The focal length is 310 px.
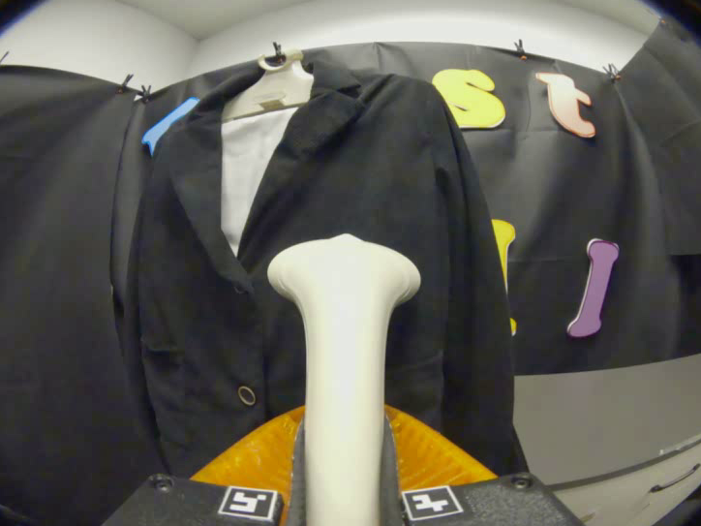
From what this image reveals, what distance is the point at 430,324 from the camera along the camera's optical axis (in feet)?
0.843

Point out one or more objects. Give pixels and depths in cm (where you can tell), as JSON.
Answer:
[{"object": "white shirt", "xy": [247, 172], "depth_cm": 31.3}, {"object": "grey counter", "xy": [621, 416]}, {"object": "pale hanger", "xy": [271, 89]}, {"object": "dark jacket", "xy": [205, 319], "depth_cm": 28.3}, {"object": "garment steamer", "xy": [344, 395]}]

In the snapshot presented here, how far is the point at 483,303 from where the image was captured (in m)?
0.277

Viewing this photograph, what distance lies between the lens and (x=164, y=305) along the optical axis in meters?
0.300

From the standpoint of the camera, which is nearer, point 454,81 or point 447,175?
point 447,175

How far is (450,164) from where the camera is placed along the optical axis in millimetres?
294

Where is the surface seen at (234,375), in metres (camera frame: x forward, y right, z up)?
(0.265, -0.111, -0.121)

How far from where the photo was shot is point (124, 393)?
698mm

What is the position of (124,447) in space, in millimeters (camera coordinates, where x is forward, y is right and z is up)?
(616, -738, -663)

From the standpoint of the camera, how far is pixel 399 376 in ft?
0.801

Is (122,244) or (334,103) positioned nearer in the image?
(334,103)

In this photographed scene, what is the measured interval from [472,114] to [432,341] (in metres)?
0.726

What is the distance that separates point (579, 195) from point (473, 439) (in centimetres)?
72.8

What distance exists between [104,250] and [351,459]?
1016 mm

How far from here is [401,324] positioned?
256 millimetres

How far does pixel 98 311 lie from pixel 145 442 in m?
0.611

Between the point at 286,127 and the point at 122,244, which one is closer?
the point at 286,127

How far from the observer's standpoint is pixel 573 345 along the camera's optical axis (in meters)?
0.636
